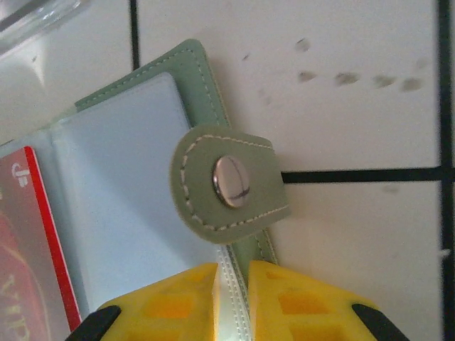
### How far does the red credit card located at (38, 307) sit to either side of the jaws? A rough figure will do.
0.08 metres to the left, approximately.

